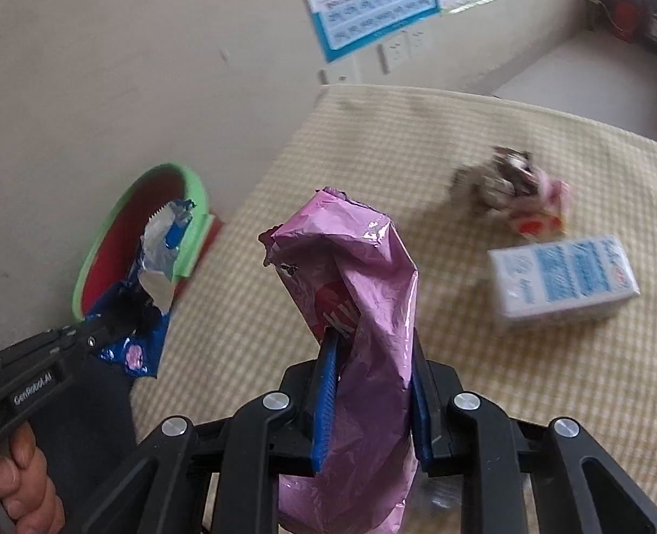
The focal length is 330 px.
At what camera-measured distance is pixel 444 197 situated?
28.9 centimetres

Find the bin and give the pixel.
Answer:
(195, 212)

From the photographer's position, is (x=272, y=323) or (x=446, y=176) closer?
(x=272, y=323)

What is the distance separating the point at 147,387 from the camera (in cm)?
28.0

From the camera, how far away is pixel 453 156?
12.24 inches

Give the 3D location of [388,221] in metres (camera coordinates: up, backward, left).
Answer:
(0.017, -0.119, -0.022)

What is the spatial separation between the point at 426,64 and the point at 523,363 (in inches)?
34.56

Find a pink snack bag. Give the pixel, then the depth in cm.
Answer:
(363, 326), 10.2 cm

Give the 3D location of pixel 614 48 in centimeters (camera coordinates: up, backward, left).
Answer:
(123.6, -101.4, -155.6)

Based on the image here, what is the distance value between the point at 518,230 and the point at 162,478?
0.874 feet

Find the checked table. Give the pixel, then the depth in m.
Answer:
[611, 380], 0.164 m

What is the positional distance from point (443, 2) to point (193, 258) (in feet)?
2.969

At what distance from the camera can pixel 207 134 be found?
57.5 cm

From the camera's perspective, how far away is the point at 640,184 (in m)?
0.223

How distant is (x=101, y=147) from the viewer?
454mm

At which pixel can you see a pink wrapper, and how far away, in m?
(514, 185), 0.215 m

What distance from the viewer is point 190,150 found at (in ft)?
1.879

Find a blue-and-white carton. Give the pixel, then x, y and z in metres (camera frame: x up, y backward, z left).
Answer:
[563,283], at (-0.012, -0.180, -0.154)

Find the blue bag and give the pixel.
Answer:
(148, 347)

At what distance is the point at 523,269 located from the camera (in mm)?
194

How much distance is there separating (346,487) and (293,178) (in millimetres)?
321

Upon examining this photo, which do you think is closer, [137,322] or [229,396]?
[137,322]

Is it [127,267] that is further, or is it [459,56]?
[459,56]
